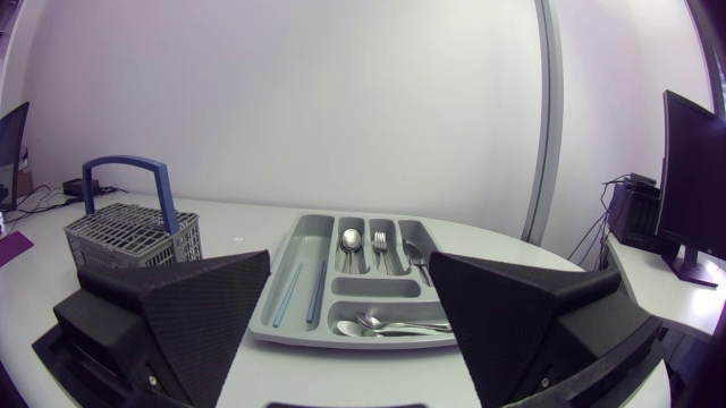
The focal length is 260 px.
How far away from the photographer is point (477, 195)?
823 millimetres

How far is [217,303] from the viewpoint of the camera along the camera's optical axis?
0.061 m

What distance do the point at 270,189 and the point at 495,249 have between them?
67.7 cm

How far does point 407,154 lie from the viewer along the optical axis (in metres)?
0.786

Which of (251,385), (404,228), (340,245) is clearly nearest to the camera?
(251,385)

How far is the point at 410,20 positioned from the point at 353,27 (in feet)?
0.609

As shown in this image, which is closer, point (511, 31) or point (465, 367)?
point (465, 367)

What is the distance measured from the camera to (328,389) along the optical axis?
20.7 cm

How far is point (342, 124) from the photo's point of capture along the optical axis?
29.86 inches

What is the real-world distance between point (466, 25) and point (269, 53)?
662 millimetres

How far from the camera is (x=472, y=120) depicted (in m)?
0.764

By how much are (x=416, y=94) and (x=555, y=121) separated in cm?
42.9

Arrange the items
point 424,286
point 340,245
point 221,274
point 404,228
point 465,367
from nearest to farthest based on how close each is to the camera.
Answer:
point 221,274 < point 465,367 < point 424,286 < point 340,245 < point 404,228

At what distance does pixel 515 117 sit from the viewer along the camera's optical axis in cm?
76.1

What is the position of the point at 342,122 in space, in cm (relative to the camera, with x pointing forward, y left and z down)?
(75.8, 3.2, -20.5)

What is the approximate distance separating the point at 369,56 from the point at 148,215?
70.7cm

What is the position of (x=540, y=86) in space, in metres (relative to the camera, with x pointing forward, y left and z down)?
(0.731, -0.716, -0.399)

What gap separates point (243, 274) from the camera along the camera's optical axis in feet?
0.253

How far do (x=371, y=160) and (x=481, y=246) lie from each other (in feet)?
1.342

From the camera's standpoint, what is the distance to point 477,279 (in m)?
0.067

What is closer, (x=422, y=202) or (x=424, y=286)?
(x=424, y=286)

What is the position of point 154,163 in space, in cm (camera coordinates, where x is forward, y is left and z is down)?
(24.1, 23.6, -3.3)
